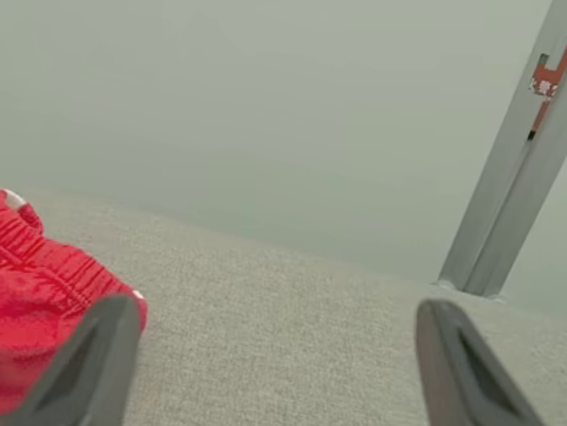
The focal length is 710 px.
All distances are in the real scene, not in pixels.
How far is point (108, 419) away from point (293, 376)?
25.1cm

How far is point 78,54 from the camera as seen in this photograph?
731mm

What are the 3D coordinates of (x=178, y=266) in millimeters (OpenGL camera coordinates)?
(-61, -31, -408)

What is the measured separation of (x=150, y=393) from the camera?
295mm

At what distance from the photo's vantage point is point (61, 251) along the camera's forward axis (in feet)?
0.873

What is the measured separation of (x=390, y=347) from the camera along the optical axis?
1.241 ft

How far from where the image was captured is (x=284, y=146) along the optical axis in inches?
29.83

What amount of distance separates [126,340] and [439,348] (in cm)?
4.2

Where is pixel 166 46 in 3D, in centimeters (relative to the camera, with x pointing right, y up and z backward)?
(-11.8, 16.6, -72.5)

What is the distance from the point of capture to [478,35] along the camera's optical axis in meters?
0.710

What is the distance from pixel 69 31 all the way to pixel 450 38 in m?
0.378

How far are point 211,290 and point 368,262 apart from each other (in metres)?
0.435

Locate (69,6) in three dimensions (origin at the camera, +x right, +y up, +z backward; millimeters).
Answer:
(-213, 205, -714)

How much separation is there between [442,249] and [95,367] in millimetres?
737

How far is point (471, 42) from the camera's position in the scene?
71.2 centimetres

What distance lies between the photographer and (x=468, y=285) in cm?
81.2

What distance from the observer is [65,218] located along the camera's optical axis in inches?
17.25

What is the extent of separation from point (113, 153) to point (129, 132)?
0.102 feet
